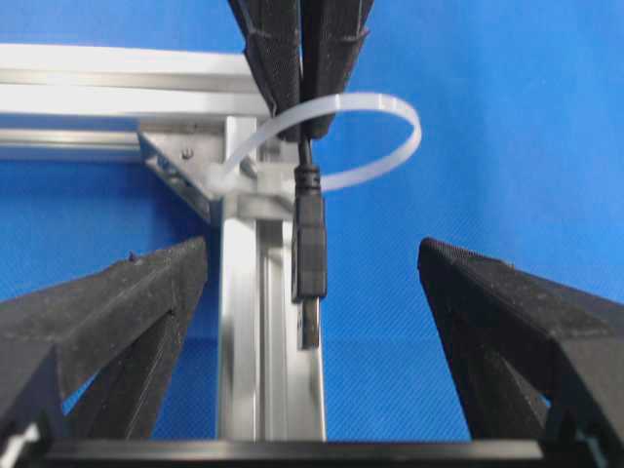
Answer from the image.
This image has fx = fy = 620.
Is the corner bracket at (x=172, y=161) nearer to the camera than the point at (x=572, y=219), or the other way round?
Options: the corner bracket at (x=172, y=161) | the point at (x=572, y=219)
the corner bracket at (x=172, y=161)
camera to the point at (x=463, y=282) distance pls
Options: 18.7 inches | 9.4 inches | 36.9 inches | 4.8 inches
4.8 inches
Give me the range from the camera to the point at (x=276, y=66).
Options: 55.5 inches | 6.5 inches | 27.1 inches | 13.2 inches
6.5 inches
Which object lies further away from the lens, the point at (x=124, y=287) or the point at (x=496, y=135)?
Options: the point at (x=124, y=287) | the point at (x=496, y=135)
the point at (x=496, y=135)
What depth would a depth sensor at the camera report for the point at (x=162, y=208)?
Options: 8.9 inches | 14.1 inches
8.9 inches
Judge whether the point at (x=54, y=31) lies more than 20 inches away from the camera.
Options: No | Yes
No
Could you work out the distance between the point at (x=463, y=282) and the corner bracket at (x=172, y=161)?
Options: 1.2 inches | 4.7 inches | 1.9 inches | 3.0 inches
4.7 inches
